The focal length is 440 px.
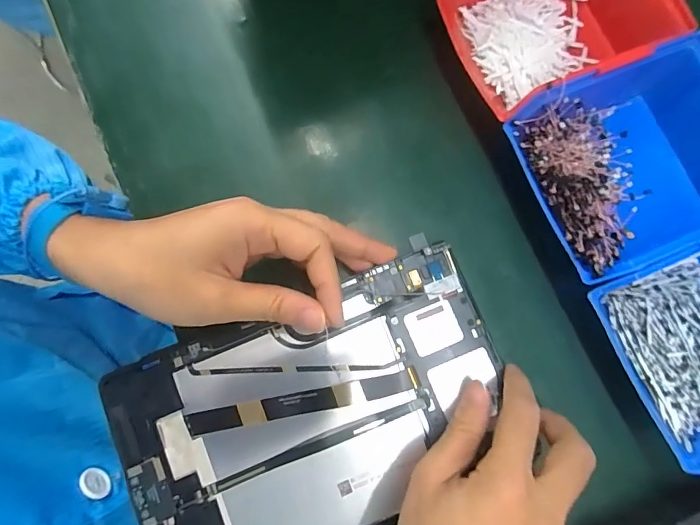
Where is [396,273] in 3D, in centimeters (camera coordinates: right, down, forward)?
(3.2, 0.8, 29.5)

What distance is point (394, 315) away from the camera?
0.291 m

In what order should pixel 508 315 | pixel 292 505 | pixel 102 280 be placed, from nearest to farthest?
pixel 102 280
pixel 292 505
pixel 508 315

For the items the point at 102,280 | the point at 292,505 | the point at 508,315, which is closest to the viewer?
the point at 102,280

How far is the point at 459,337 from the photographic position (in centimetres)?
28.9

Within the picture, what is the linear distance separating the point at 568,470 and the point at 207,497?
211 millimetres

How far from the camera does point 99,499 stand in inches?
10.89

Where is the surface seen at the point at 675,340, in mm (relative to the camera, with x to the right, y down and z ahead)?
(220, 53, 290)

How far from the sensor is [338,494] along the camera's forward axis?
0.273 meters

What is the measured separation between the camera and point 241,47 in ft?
1.163

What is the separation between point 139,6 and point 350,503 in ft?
1.315

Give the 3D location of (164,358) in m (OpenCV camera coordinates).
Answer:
(-0.119, 0.062, 0.291)

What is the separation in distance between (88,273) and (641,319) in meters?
0.339

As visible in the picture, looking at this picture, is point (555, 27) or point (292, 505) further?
point (555, 27)

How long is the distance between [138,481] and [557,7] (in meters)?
0.445

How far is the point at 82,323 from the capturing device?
393 mm

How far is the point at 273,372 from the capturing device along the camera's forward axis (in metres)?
0.289

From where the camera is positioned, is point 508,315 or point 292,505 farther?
point 508,315

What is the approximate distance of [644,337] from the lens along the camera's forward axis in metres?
0.289

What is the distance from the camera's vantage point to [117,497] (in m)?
0.286

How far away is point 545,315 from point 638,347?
6.0 centimetres

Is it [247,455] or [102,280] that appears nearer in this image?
[102,280]

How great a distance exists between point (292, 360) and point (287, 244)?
0.291ft
